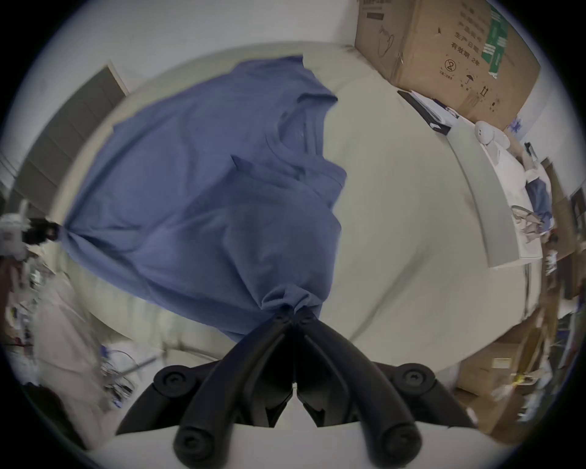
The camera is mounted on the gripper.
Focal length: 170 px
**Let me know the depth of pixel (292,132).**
Looks like 20.3 cm.

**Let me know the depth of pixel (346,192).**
Looks like 17.9 cm.

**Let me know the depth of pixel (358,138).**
Looks like 20.7 cm.

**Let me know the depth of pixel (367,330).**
Looks like 14.0 cm.

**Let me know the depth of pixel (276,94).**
Looks like 23.0 cm.

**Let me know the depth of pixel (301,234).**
Looks like 15.7 cm.

